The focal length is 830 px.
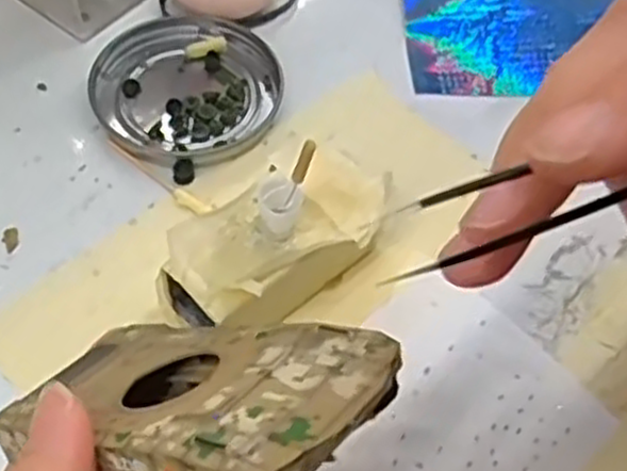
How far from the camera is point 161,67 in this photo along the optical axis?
0.367 metres

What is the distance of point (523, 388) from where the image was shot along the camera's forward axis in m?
0.288

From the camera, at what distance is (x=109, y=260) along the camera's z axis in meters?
0.307

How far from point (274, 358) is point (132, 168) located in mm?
179

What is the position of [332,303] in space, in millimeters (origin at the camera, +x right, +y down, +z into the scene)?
(7, 25, 301)

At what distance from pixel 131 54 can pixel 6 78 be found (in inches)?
2.15

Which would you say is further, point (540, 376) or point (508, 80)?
point (508, 80)

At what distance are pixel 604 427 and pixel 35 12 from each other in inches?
11.63

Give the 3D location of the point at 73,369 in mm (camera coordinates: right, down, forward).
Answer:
(-63, 35, 212)

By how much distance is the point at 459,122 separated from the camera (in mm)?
358

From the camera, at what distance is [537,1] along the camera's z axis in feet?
1.297

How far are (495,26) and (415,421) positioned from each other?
197 mm

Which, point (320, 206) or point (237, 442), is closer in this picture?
point (237, 442)

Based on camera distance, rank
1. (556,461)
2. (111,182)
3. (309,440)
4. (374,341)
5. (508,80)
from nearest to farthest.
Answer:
(309,440), (374,341), (556,461), (111,182), (508,80)

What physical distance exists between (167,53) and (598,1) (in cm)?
19.5

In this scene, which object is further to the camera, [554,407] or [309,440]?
[554,407]

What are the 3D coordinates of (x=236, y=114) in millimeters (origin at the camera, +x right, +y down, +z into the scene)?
(-32, -50, 353)

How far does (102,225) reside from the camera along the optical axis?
12.48 inches

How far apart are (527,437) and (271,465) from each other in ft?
0.525

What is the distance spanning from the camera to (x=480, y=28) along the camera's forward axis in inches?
15.33

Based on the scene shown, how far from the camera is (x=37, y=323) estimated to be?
0.289 meters

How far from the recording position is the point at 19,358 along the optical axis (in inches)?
11.02

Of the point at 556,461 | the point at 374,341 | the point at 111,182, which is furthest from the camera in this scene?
the point at 111,182
